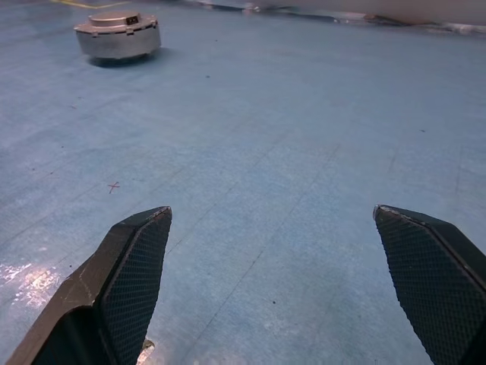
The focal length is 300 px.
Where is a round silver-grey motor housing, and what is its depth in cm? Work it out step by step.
Position in the image: (124, 33)
Edges: (78, 40), (158, 28)
Span in pixels = √((158 − 78)² + (40 − 28)²) = 81 px
Physical span ≈ 9.7 cm
Depth = focal length × physical span / span in pixels = 300 × 9.7 / 81 = 35.9 cm
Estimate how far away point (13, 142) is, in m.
0.244
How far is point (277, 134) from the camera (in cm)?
24.8
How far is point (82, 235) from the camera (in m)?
0.164
